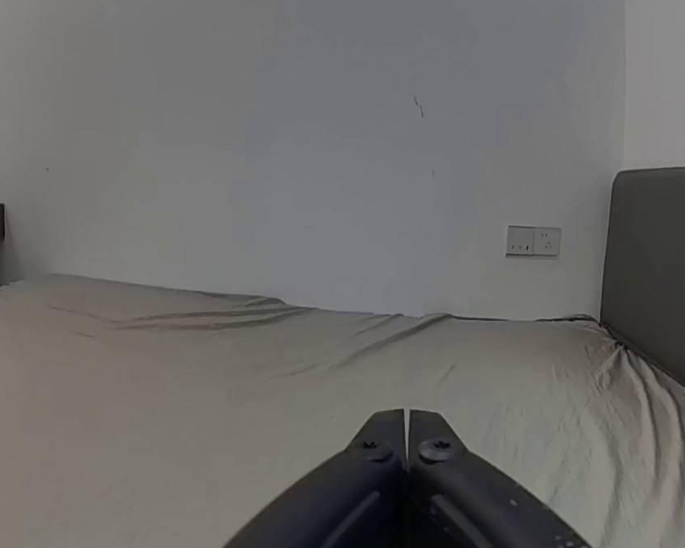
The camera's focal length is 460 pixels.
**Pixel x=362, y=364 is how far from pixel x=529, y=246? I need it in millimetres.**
689 mm.

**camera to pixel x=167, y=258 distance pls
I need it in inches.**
60.2 in.

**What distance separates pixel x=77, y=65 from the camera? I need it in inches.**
57.0 in.

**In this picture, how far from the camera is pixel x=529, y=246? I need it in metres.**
1.368 m.

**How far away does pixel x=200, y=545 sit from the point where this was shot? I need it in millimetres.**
483 mm.

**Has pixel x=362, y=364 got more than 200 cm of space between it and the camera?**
No.

